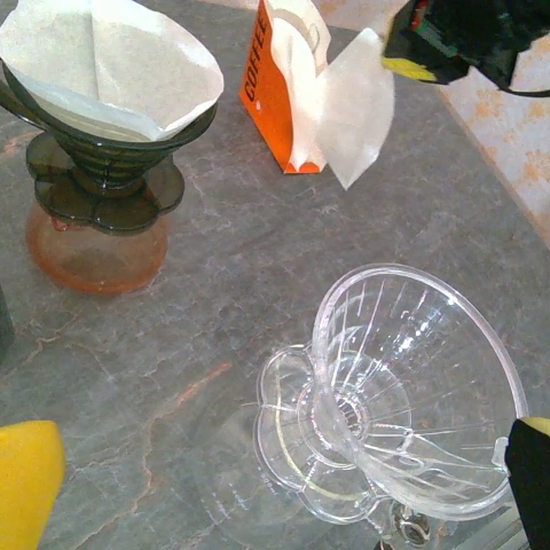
To guard the dark dripper near [100, 172] against a sideways collision with the pack near [283, 93], on which side of the dark dripper near [100, 172] should a bumper go, right or left? Answer: Right
If the pack near [283, 93] were nudged slightly to the left from the camera's view, would the pack near [283, 93] and the dark dripper near [100, 172] end up closer together or further apart? Answer: Closer together
If the pack near [283, 93] were moved to exactly where the dark dripper near [100, 172] is, would it look bigger in the photo? Answer: Yes
If an object at the centre and the coffee filter near [358, 110] were listed from right to left, would the coffee filter near [358, 110] be listed after or before the centre object? Answer: Before
